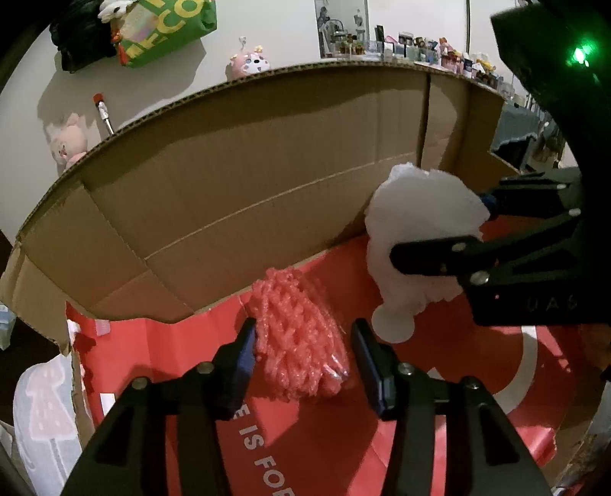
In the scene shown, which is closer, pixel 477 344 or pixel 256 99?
pixel 256 99

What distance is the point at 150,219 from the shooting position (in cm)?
10.1

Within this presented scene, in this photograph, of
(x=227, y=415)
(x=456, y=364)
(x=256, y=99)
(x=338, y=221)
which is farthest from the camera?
(x=338, y=221)

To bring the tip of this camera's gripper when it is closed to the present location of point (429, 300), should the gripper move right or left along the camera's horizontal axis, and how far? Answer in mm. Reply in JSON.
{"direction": "right", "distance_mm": 77}

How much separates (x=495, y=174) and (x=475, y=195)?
9.2 centimetres

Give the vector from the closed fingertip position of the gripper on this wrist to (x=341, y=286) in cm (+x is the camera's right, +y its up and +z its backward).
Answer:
(2.6, 1.9, -3.9)

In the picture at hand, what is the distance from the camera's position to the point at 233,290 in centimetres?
17.2

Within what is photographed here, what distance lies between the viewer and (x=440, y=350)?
0.13 meters

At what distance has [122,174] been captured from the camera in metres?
0.08

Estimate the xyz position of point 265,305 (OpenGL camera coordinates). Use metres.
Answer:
(-0.021, -0.021, -0.118)

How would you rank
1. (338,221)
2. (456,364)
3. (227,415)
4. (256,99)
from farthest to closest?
1. (338,221)
2. (456,364)
3. (256,99)
4. (227,415)

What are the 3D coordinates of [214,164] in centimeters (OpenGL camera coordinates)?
(-4.5, 4.9, -10.1)

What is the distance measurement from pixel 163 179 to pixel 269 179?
2.24 inches

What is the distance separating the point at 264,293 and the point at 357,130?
11.0cm

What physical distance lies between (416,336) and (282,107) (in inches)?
6.22

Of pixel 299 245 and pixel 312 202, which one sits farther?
pixel 299 245

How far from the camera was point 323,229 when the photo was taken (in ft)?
0.56

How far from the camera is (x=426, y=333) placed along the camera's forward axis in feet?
0.46

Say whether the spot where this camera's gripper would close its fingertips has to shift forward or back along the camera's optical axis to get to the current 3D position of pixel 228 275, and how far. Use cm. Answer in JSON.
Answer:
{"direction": "forward", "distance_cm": 2.9}

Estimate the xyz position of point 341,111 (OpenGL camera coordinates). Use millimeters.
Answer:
(19, 84, -108)

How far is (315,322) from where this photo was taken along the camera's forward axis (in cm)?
10.3

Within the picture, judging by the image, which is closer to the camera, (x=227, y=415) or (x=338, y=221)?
(x=227, y=415)

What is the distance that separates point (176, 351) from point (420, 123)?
0.809 feet

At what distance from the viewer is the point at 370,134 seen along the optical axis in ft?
0.42

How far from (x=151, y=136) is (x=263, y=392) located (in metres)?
0.15

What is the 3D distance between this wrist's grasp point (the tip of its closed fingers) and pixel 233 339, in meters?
0.06

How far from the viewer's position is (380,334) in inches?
5.71
